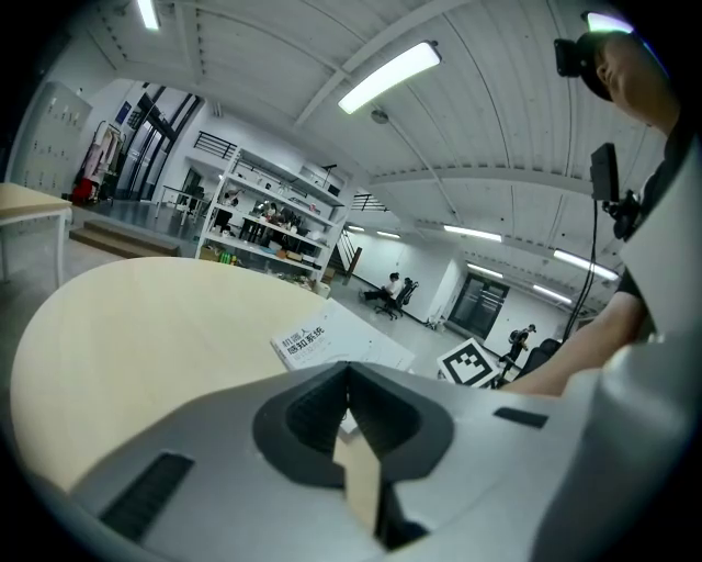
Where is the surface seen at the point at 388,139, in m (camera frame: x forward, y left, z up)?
(2.035, -0.584, 2.136)

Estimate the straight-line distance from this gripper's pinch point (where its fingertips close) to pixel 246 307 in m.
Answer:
0.50

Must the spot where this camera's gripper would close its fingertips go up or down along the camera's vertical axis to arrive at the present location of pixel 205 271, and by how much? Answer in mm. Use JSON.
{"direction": "up", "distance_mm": 89}

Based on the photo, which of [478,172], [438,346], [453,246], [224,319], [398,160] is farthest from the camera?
[453,246]

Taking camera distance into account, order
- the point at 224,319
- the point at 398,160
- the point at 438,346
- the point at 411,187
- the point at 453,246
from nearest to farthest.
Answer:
the point at 224,319 → the point at 398,160 → the point at 411,187 → the point at 438,346 → the point at 453,246

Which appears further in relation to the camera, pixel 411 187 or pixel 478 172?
pixel 411 187

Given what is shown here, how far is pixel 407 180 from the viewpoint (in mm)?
2625

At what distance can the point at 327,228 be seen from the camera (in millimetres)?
3236

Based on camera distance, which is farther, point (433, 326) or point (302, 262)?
point (433, 326)

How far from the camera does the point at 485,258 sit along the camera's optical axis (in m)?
4.47

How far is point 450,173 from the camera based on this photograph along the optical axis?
2013 millimetres

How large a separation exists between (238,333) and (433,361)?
11.387ft

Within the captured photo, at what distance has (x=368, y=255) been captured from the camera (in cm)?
651.8

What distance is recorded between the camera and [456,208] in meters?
3.00

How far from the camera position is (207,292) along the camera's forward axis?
43.3cm

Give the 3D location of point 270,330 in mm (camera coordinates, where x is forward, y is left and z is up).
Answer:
(435, 227, -144)

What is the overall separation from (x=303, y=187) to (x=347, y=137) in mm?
1152

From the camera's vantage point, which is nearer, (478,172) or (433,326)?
(478,172)

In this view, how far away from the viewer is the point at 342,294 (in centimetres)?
432.5

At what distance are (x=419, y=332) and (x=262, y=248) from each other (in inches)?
163.79

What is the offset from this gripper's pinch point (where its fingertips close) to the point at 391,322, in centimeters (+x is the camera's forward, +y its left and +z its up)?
(388.0, -100.5, -98.3)

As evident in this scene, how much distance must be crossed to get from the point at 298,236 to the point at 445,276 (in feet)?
14.54

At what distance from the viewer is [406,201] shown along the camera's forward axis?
3.79 meters

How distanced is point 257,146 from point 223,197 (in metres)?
6.27

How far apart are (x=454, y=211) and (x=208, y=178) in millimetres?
9350

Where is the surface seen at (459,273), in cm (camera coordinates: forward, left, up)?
(517.5, -378.9, 23.5)

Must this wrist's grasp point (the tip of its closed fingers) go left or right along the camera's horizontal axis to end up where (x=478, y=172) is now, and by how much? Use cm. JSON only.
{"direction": "right", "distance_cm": 173.8}
